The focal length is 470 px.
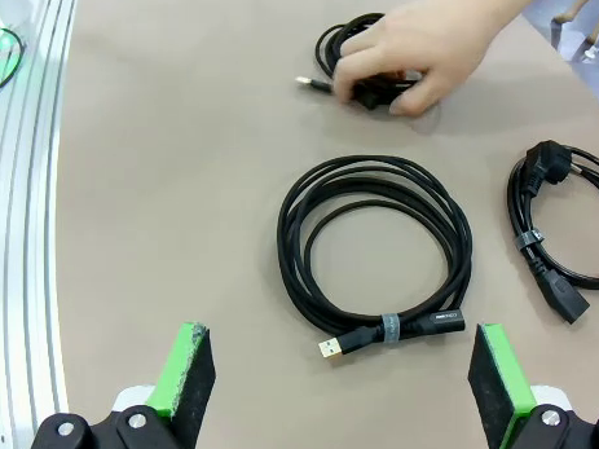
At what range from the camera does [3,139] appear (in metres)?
0.611

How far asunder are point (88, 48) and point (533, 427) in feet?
1.860

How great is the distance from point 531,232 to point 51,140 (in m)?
0.618

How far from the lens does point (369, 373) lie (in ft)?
1.007

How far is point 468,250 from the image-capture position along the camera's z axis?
34.2 centimetres

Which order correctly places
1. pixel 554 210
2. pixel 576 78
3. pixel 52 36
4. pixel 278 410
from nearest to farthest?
1. pixel 278 410
2. pixel 554 210
3. pixel 576 78
4. pixel 52 36

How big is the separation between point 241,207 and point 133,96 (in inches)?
7.19

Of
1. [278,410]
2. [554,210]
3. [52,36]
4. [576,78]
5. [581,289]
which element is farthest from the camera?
[52,36]

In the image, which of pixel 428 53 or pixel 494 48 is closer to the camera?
pixel 428 53

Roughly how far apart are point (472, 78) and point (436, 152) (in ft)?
0.426

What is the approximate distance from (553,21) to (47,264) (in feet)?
8.707

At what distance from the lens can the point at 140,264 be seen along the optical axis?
347mm

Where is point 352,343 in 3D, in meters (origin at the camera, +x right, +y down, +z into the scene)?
(0.034, 0.078, 0.300)

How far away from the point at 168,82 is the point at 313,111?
15.5 centimetres

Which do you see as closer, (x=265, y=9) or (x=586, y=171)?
(x=586, y=171)

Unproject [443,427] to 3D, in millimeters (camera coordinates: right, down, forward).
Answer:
(95, 137, 286)

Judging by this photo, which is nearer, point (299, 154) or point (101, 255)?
point (101, 255)

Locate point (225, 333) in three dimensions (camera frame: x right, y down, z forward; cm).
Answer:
(-5.2, 7.6, 32.1)

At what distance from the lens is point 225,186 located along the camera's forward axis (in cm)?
38.7

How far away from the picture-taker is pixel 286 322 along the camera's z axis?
32.6cm

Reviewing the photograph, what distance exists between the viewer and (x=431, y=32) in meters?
0.366

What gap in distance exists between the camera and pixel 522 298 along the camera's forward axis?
0.338 m

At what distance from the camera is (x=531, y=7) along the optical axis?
224.7cm
